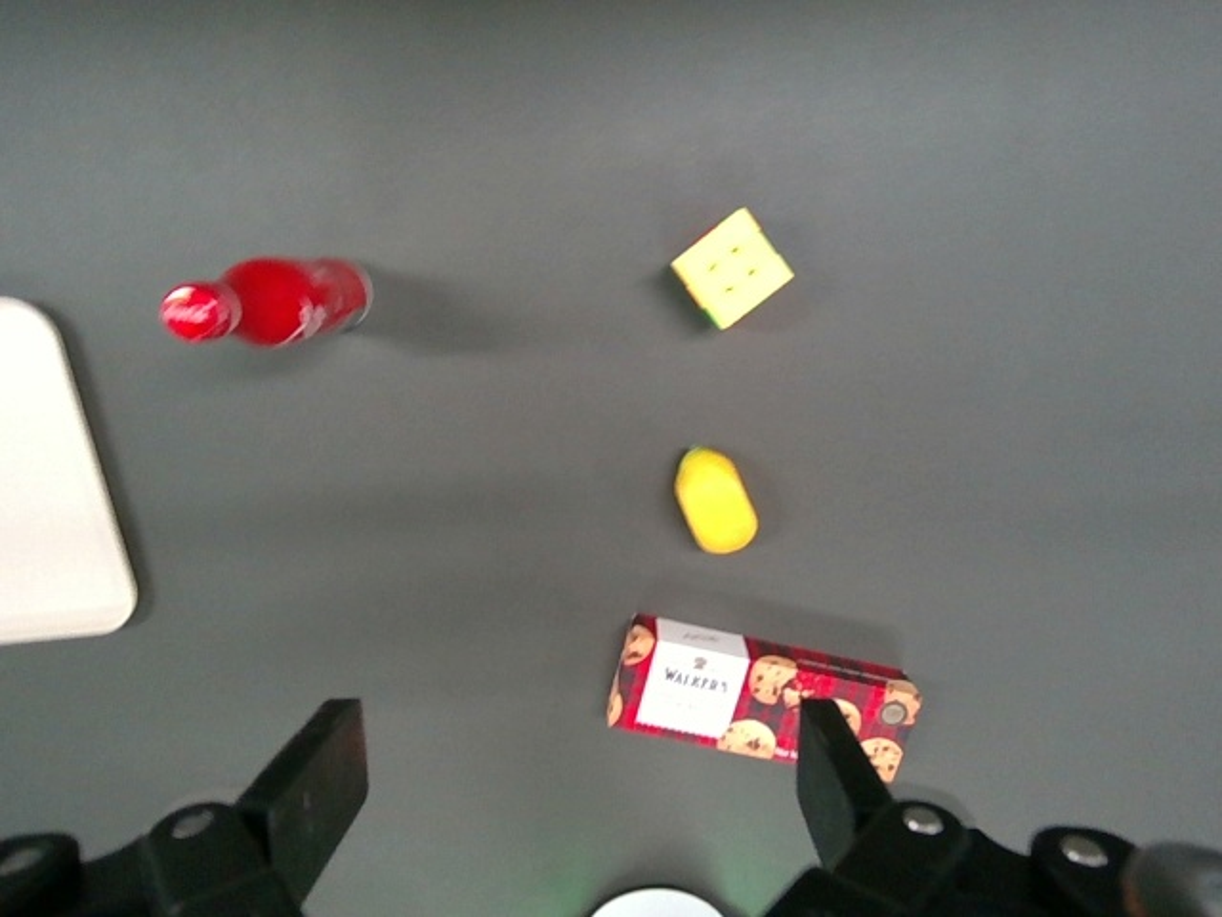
width (the puzzle cube located at column 732, row 268) = 6 centimetres
the puzzle cube located at column 732, row 268–the bottle located at column 270, row 300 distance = 28 centimetres
the bottle observed depth = 41 centimetres
